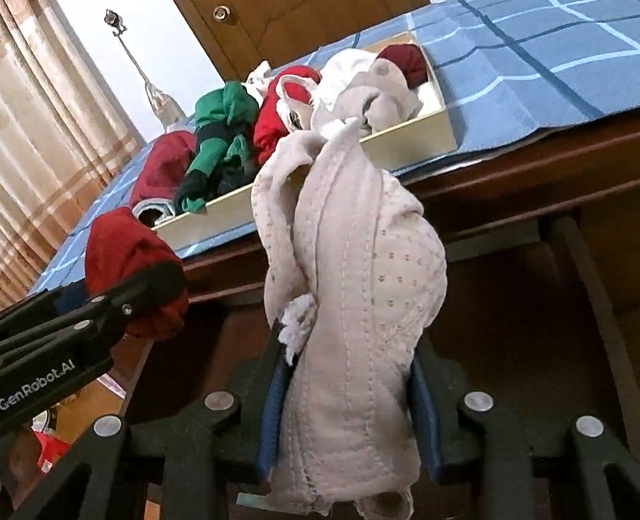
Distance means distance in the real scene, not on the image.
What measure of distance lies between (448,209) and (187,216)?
0.637 feet

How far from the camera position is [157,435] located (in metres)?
0.072

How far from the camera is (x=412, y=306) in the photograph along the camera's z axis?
0.100 meters

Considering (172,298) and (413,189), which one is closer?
(172,298)

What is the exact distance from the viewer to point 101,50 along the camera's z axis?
115.0cm

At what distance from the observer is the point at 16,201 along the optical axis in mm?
1324

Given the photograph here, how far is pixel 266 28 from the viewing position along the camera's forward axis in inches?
48.72

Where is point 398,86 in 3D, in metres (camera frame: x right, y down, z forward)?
(0.057, -0.128, 0.255)

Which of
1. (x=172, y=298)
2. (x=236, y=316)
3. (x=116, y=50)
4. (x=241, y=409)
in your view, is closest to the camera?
(x=241, y=409)

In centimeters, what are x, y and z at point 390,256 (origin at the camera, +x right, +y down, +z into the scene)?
(1.9, -0.1, 10.4)

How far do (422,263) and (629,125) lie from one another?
177 millimetres

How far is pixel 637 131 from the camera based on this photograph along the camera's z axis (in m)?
0.153

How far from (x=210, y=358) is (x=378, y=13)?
4.585 feet

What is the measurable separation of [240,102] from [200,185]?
0.087 meters

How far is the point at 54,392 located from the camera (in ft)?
0.344

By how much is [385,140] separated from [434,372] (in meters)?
0.168

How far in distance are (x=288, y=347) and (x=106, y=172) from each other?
151.6 cm

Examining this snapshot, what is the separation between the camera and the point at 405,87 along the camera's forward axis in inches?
10.15

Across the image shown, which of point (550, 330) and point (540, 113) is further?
point (550, 330)

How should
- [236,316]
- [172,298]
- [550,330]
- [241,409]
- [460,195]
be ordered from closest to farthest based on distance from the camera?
[241,409], [172,298], [460,195], [550,330], [236,316]

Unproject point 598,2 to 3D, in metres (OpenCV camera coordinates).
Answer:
(0.339, -0.308, 0.287)

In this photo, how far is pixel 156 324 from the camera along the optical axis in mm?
170

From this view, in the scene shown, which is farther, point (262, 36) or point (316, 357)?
point (262, 36)
